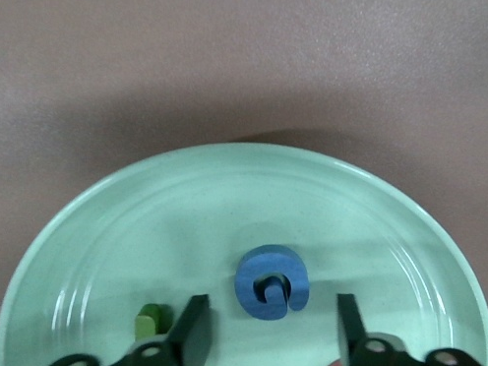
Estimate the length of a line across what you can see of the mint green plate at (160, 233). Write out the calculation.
True span ≈ 17.2 cm
Opposite edges: (14, 275), (474, 275)
Apparent span = 474 − 14 = 460 px
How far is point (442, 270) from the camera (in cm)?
15.1
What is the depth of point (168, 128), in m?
0.156
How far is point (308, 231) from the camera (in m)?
0.162
